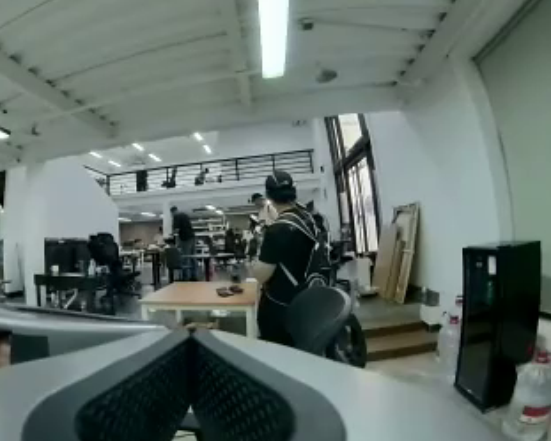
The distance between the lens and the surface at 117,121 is 10 ft.
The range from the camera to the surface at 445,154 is 9 ft.
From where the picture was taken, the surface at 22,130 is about 8 ft away.
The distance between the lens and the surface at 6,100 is 6 ft.
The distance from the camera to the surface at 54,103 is 6 ft.
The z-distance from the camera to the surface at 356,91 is 11 ft.
